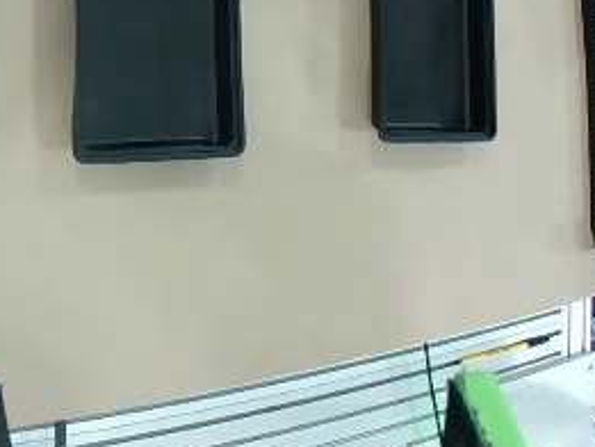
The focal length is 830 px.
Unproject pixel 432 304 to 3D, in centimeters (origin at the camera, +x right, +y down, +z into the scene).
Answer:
(13.1, 8.0, 79.5)

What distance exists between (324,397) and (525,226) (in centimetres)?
28.9

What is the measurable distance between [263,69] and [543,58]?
0.333m

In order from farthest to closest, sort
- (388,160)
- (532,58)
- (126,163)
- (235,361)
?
(532,58), (388,160), (235,361), (126,163)

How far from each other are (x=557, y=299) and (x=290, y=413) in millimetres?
318

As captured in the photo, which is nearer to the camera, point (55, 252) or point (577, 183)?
point (55, 252)

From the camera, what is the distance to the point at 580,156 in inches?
34.58

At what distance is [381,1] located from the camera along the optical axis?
71.3 cm

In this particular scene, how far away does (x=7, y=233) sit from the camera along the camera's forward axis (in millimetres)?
596

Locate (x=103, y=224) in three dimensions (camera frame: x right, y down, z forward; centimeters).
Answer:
(-15.1, 0.2, 63.2)

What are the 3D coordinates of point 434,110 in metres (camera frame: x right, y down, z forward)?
(0.131, -0.106, 0.774)

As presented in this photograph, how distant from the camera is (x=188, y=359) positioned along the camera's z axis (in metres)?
0.679

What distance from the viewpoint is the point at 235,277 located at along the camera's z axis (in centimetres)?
69.2

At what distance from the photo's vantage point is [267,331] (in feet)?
2.334

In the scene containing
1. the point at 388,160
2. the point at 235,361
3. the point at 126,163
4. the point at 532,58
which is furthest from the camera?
the point at 532,58

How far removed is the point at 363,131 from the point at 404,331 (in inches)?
7.76

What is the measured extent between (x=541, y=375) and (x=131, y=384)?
23.99 inches

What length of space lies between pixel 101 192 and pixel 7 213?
7.6 centimetres

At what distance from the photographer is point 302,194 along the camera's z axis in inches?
28.11

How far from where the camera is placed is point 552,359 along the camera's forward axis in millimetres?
1078

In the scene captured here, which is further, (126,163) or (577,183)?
(577,183)

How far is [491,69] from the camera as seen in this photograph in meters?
0.767

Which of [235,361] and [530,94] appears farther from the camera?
[530,94]
